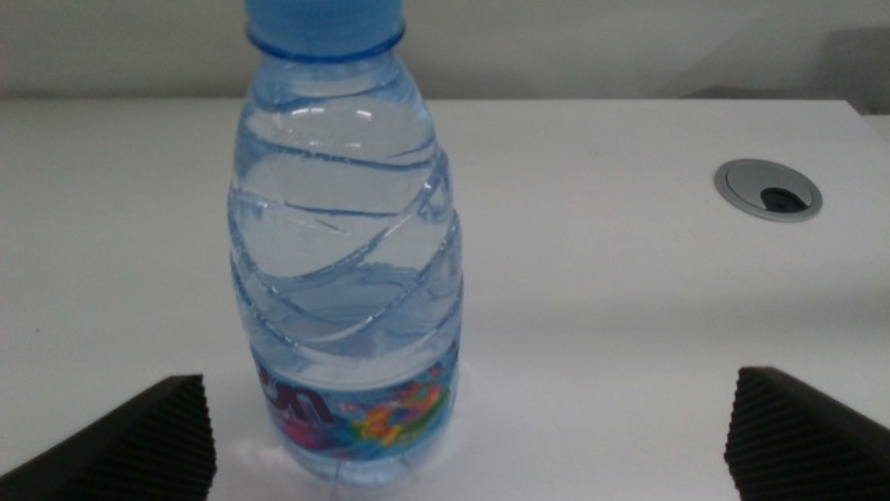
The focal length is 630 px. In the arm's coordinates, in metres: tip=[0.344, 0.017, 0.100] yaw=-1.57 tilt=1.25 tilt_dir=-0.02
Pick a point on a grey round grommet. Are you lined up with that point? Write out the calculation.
Grey round grommet: pixel (768, 188)
Where the gripper would land if it went straight down: below the picture
Offset right in the picture ≈ 0.181 m
Offset up in the picture ≈ 0.231 m
Picture right, in the arm's axes = (cos(yaw), sin(yaw)) = (cos(-1.57), sin(-1.57)) = (0.001, -1.000)
Picture up, in the arm's axes = (-sin(yaw), cos(yaw)) = (1.000, 0.001)
Move = offset right × picture right + offset up × picture up = 0.181 × (0.001, -1.000) + 0.231 × (1.000, 0.001) = (0.231, -0.181) m
New position = tip + move = (0.344, 0.017) + (0.231, -0.181) = (0.575, -0.164) m
Length of the move = √(0.231² + (-0.181)²) = 0.293 m
Lined up (within 0.02 m)? 0.293 ≥ 0.02, so no
